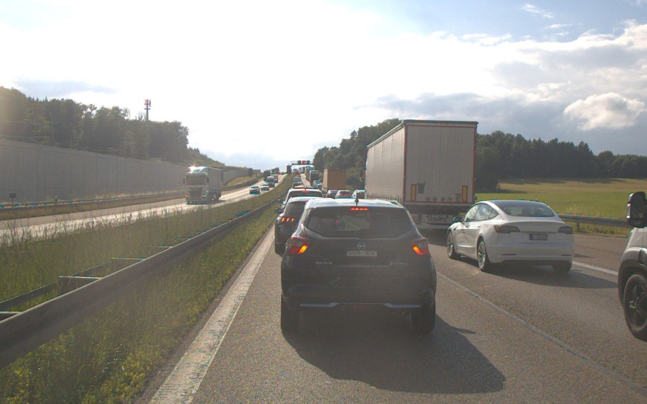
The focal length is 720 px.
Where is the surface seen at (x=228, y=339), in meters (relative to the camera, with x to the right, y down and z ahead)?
(-1.00, 1.38, 7.56)

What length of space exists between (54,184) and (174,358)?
70619 mm

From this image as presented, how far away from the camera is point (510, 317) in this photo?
360 inches

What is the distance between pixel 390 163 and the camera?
2942 cm

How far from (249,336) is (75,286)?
1.97 meters

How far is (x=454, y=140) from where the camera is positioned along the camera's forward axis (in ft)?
82.6

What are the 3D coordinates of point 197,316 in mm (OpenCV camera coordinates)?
(-1570, 1354, 8890)

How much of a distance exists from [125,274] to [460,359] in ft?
11.4

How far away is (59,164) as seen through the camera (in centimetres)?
7397

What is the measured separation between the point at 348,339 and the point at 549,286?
6.20 metres

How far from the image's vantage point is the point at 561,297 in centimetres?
1110

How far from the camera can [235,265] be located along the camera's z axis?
14812mm

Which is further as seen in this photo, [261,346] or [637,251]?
[637,251]

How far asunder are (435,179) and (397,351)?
1851cm

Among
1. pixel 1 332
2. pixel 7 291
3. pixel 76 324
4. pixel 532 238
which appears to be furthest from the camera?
pixel 532 238

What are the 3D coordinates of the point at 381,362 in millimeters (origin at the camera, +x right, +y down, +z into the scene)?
(543, 1432, 6725)

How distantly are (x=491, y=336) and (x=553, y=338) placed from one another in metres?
0.68

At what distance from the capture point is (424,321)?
25.2ft

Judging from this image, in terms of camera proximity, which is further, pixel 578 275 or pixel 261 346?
pixel 578 275

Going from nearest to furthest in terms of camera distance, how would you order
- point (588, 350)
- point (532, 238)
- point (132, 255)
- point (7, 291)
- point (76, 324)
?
point (76, 324) → point (7, 291) → point (588, 350) → point (132, 255) → point (532, 238)

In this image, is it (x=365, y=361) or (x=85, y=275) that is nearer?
(x=365, y=361)

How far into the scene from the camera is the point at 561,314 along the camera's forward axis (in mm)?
9441

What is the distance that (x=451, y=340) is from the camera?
24.9 feet
